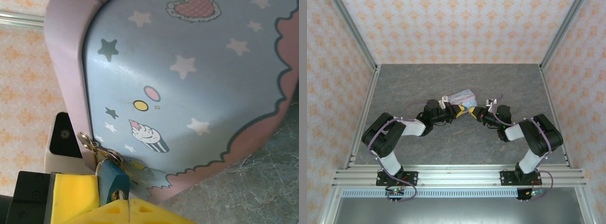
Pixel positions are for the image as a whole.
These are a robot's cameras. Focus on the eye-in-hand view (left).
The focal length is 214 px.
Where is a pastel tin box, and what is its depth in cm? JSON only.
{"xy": [188, 82], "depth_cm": 6.1}
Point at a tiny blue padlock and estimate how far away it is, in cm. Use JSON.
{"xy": [112, 177], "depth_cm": 11.4}
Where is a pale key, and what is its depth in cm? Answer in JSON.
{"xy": [120, 193], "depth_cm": 11.4}
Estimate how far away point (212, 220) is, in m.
0.222
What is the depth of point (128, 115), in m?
0.083
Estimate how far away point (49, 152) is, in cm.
19.4
